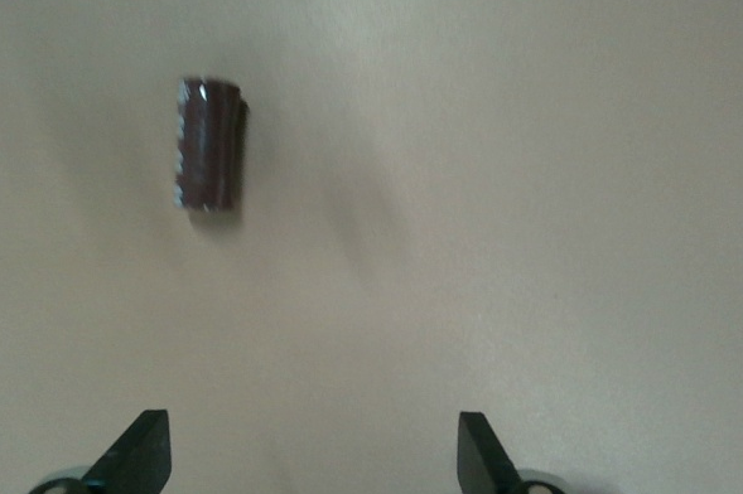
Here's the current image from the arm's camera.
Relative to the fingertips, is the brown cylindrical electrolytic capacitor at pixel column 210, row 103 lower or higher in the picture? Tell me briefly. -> In the picture, the brown cylindrical electrolytic capacitor at pixel column 210, row 103 appears higher than the fingertips.
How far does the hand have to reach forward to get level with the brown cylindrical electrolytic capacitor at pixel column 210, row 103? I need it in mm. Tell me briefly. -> 75 millimeters forward.
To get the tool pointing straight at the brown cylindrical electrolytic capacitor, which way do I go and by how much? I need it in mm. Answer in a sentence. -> I'd say 53 millimeters left and 126 millimeters up.
